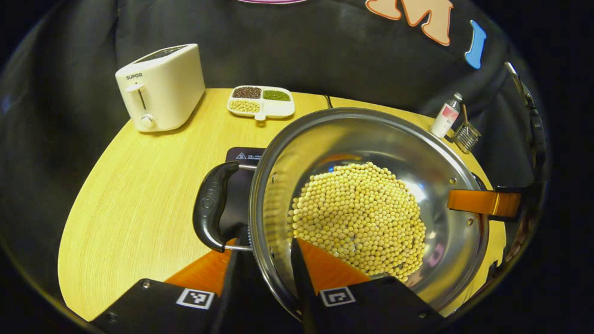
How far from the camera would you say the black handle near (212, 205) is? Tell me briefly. Somewhere near 12.1 cm.
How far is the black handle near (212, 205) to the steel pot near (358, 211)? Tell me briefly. Approximately 15.1 cm.
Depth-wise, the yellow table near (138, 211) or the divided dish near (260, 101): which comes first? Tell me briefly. The closer one is the yellow table.
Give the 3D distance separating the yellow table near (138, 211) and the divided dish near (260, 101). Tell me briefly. I get 32.5 cm.
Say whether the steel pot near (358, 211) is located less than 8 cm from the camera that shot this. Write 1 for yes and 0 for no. 0
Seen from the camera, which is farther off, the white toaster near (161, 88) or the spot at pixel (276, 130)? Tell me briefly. I think the spot at pixel (276, 130).
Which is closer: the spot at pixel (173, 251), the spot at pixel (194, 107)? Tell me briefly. The spot at pixel (173, 251).
